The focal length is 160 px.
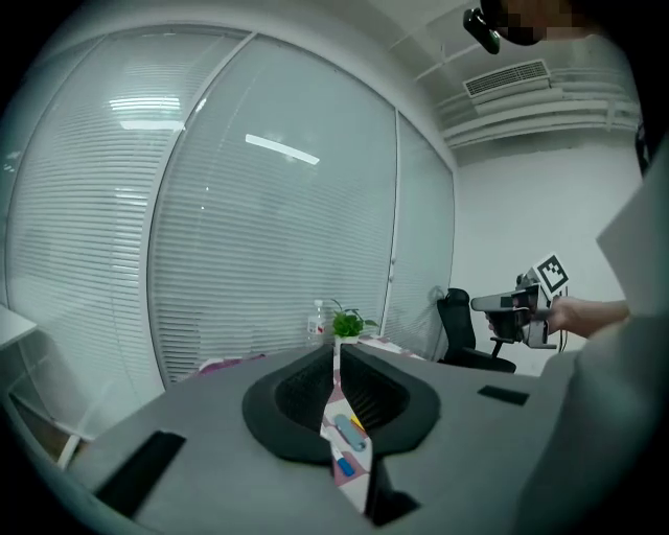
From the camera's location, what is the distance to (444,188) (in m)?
1.392

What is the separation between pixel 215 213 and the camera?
17.87 inches

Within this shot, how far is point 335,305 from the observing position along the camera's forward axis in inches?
29.44

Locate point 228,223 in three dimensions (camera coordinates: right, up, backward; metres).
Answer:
(-0.375, 0.153, -0.482)

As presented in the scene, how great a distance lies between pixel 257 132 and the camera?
18.75 inches

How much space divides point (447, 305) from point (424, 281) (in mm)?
463

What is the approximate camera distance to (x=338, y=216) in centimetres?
71.7

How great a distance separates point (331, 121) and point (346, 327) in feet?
3.286

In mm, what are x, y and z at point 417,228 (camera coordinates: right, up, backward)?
(620, 289, -1090)

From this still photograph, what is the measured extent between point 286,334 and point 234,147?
0.777 m

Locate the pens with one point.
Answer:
[345,466]

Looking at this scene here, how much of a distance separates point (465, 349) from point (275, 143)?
68.97 inches

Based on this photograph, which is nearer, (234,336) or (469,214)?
(234,336)

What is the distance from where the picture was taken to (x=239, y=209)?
496mm

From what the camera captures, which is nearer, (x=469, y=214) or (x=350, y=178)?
(x=350, y=178)

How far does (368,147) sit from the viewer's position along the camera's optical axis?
784 millimetres

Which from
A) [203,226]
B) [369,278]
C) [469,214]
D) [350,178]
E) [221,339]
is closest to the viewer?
[203,226]

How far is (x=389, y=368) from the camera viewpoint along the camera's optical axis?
0.067 metres
